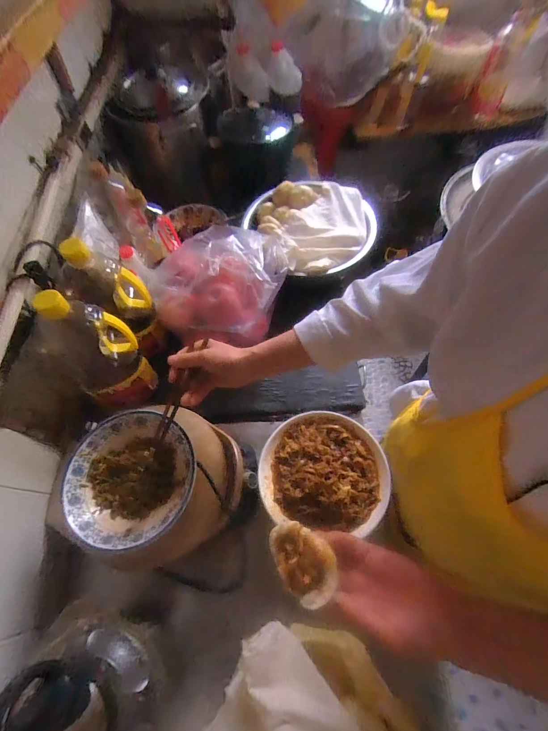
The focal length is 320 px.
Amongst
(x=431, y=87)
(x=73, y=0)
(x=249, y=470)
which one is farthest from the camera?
(x=431, y=87)

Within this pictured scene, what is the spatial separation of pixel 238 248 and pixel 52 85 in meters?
0.503

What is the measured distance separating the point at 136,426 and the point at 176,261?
352 millimetres

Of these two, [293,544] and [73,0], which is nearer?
[293,544]

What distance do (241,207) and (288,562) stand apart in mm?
1378

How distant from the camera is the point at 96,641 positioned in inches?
16.67

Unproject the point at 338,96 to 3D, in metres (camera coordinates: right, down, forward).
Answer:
(0.246, -1.022, 1.210)

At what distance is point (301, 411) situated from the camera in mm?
712

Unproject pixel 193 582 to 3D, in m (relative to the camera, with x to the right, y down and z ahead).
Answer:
(-0.147, 0.396, 0.581)

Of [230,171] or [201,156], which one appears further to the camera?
[230,171]

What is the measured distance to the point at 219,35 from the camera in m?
1.011

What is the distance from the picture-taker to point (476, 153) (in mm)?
1623

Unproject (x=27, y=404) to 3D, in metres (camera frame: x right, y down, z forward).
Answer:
(-0.414, 0.065, 0.534)

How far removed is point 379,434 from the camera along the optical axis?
148.5 cm

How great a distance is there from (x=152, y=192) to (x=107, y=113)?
29.8 centimetres

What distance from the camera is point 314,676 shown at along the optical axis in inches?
18.81

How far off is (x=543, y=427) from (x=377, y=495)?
41.7 centimetres

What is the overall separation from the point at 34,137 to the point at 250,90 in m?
1.073

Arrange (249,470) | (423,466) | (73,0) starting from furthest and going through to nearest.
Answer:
(73,0) > (249,470) > (423,466)

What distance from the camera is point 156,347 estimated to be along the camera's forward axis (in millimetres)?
748

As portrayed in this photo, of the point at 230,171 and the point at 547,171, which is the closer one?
the point at 547,171

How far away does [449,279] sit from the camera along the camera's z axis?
295 millimetres

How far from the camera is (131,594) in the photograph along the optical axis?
58.1cm
